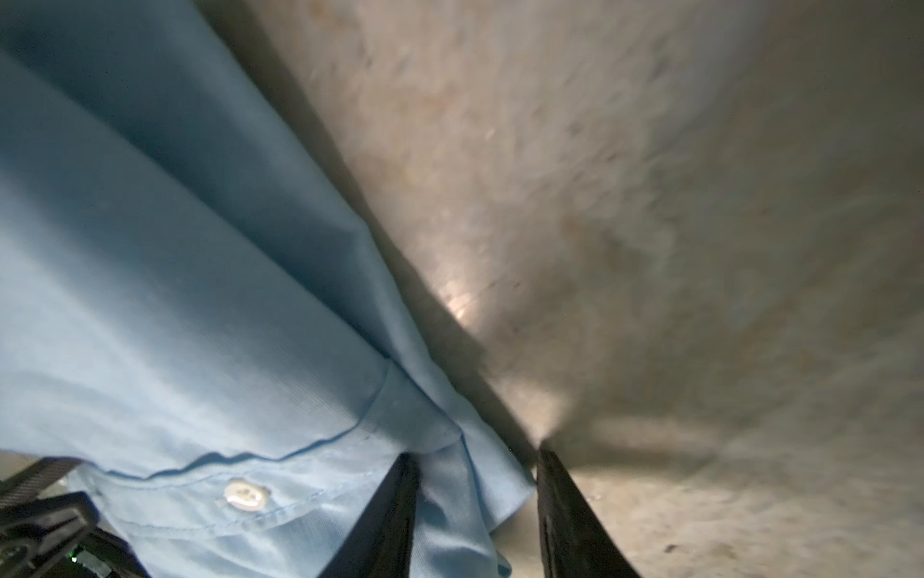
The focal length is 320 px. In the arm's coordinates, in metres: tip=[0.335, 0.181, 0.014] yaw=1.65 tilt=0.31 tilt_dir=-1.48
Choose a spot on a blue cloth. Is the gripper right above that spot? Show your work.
Blue cloth: pixel (152, 266)
Going straight down, the gripper lands at: (470, 470)
Gap right in the image ≈ -0.061 m
Gap up in the image ≈ 0.060 m
Image right, in the arm's axes = (cos(yaw), sin(yaw)) = (cos(1.65), sin(1.65)) = (-0.079, 0.997)
Image up, in the arm's axes = (-sin(yaw), cos(yaw)) = (-0.997, -0.079)
Move = gap right × image right + gap up × image up = -0.061 × (-0.079, 0.997) + 0.060 × (-0.997, -0.079) = (-0.055, -0.066) m
New position = tip + move = (0.335, 0.181) + (-0.055, -0.066) = (0.280, 0.115) m
Distance to move = √((-0.055)² + (-0.066)²) = 0.086 m
Lined up (within 0.02 m)? 0.086 ≥ 0.02, so no
